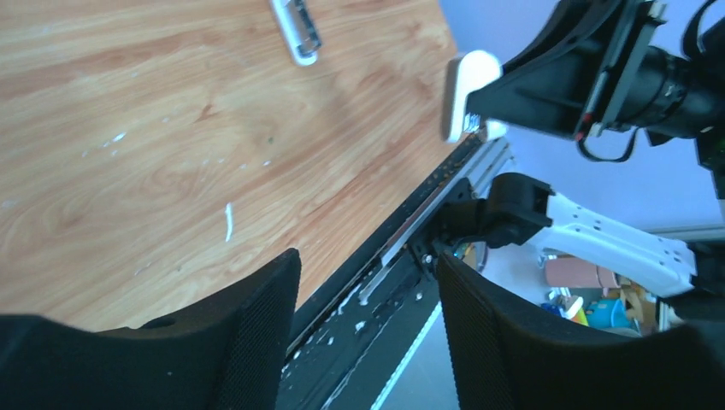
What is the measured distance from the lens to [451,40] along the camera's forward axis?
2.198 feet

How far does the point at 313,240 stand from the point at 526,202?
10.38 inches

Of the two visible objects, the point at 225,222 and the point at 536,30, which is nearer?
the point at 225,222

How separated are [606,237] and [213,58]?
0.486 m

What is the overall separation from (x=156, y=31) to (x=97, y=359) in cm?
34.9

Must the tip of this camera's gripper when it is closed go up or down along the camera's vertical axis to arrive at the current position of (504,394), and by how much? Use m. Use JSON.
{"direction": "down", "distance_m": 0.018}

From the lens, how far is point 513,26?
0.656m

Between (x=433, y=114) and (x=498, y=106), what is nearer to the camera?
(x=498, y=106)

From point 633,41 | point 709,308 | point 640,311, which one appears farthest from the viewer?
point 640,311

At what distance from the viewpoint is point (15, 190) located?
235 millimetres

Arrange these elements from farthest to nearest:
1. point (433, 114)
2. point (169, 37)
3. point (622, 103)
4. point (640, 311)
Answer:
1. point (640, 311)
2. point (433, 114)
3. point (169, 37)
4. point (622, 103)

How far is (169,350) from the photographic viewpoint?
0.052m

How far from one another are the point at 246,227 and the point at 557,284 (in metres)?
0.713

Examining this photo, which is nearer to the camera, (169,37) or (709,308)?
(169,37)

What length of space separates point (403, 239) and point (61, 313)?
0.360 m

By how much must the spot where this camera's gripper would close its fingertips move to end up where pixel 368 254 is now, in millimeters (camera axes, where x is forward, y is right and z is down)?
(303, 0, 37)

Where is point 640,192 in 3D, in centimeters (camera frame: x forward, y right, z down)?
(68.4, 50.9, -3.0)

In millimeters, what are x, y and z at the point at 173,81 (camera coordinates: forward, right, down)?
(314, -168, -109)

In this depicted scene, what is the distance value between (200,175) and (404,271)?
28.1 cm

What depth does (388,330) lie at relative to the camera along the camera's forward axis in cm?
44.8

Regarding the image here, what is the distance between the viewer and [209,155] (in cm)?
32.8

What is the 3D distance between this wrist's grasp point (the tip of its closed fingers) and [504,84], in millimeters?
178

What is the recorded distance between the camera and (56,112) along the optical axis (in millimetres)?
255

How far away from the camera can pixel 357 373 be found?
1.333ft

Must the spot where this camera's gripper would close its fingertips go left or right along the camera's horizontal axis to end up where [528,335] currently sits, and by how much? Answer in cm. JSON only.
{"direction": "right", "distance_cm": 2.9}

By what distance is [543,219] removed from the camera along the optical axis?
1.463 feet

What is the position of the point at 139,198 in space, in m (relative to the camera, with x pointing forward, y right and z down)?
(0.284, -0.178, -0.008)
